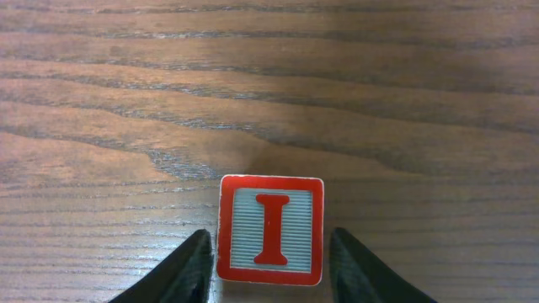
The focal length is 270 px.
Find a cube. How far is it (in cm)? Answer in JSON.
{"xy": [270, 230], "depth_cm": 7.7}
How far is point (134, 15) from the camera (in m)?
0.123
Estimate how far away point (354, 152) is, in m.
0.108
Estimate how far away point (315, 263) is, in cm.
7.5
